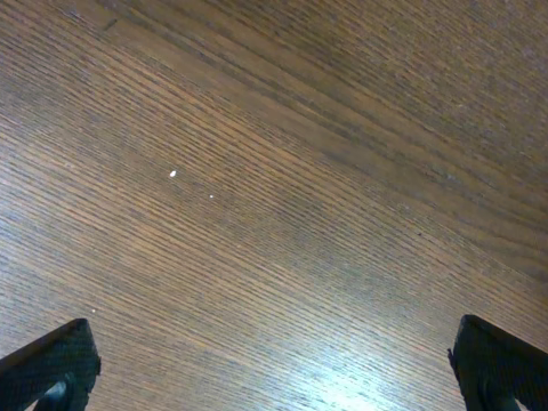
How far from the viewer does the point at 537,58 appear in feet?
0.517

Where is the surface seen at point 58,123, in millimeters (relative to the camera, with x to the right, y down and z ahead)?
(-84, -32, 145)

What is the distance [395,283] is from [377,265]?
0.013 metres

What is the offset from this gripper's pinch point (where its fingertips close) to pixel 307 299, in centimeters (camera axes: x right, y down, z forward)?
(1.5, 0.9, 7.5)

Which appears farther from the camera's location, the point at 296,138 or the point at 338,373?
the point at 338,373

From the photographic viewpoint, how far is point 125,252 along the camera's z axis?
0.518 ft

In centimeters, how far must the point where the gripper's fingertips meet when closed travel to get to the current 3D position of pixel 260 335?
8.1

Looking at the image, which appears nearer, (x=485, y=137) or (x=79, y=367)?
(x=79, y=367)

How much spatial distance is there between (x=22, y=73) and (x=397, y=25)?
148 mm

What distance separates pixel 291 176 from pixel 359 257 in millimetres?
49

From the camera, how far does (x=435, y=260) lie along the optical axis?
6.78 inches

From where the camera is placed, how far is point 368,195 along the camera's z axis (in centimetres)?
16.3

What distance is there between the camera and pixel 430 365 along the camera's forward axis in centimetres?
18.3

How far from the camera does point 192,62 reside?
0.477 feet

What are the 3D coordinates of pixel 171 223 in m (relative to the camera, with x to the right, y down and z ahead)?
(-0.043, 0.007, 0.157)

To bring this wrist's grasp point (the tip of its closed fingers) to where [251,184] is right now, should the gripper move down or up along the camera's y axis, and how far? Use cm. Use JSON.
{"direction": "up", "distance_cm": 4.3}

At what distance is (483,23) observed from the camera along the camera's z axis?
0.501 ft

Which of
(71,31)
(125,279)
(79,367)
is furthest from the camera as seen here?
(125,279)

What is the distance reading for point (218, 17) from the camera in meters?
0.143

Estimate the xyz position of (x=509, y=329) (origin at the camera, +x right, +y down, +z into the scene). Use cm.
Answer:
(11.9, 6.2, 18.3)

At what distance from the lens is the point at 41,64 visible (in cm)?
14.1

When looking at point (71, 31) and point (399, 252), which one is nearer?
point (71, 31)

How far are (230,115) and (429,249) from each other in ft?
0.356

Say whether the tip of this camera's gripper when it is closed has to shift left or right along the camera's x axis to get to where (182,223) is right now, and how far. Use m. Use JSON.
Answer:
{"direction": "left", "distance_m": 0.039}

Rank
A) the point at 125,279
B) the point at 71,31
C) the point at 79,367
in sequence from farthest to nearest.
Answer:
the point at 125,279, the point at 71,31, the point at 79,367

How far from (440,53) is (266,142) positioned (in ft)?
0.268

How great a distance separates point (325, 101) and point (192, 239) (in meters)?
0.081
